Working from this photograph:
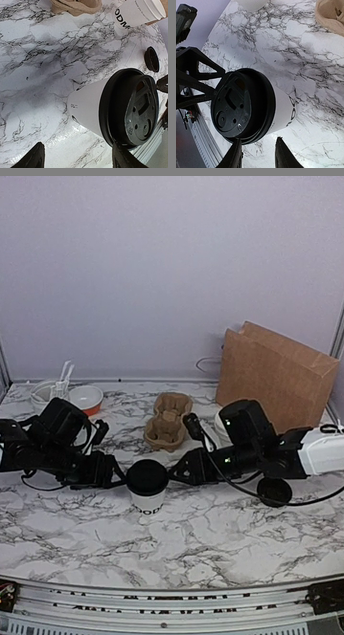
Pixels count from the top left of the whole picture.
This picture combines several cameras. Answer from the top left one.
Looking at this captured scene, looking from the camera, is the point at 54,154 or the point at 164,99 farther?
the point at 164,99

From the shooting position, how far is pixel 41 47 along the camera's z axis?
0.581 ft

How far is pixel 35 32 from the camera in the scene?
17.3cm

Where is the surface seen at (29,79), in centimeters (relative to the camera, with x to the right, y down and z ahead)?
(-8.1, -0.7, 16.4)

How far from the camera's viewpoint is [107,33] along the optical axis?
263 mm

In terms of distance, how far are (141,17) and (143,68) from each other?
0.162 meters

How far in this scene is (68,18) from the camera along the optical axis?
0.210m

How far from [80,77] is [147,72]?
0.258m

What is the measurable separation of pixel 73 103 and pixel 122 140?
0.089 m

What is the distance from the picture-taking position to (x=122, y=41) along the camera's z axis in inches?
11.45

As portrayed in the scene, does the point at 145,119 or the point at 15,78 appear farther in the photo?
the point at 15,78

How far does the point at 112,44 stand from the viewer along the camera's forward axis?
266mm

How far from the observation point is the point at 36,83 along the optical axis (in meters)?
0.169

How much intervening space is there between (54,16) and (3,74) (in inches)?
5.42

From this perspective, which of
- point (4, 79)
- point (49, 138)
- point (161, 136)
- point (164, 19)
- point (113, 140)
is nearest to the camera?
point (113, 140)

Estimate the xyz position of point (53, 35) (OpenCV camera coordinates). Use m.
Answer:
(-0.053, -0.084, 0.190)

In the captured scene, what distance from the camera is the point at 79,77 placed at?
210 mm
